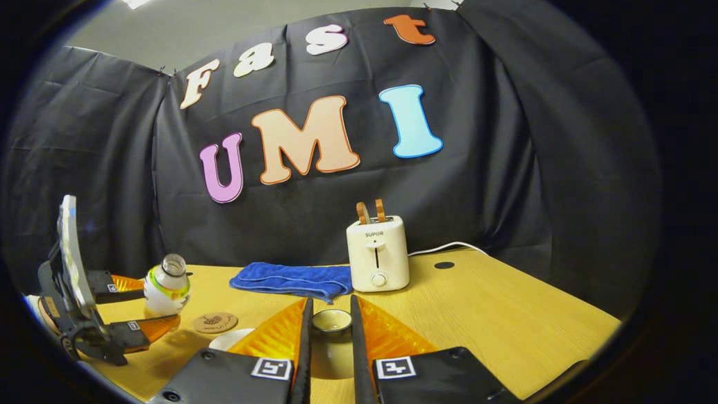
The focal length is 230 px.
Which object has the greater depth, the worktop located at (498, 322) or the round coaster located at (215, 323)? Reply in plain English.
Comparing the worktop located at (498, 322) with the round coaster located at (215, 323), the object at greater depth is the round coaster.

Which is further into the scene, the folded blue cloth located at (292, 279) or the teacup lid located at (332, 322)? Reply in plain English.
Comparing how far the folded blue cloth located at (292, 279) and the teacup lid located at (332, 322) are from the camera, the farther is the folded blue cloth.

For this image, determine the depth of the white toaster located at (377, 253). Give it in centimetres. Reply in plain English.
The depth of the white toaster located at (377, 253) is 43.5 cm.

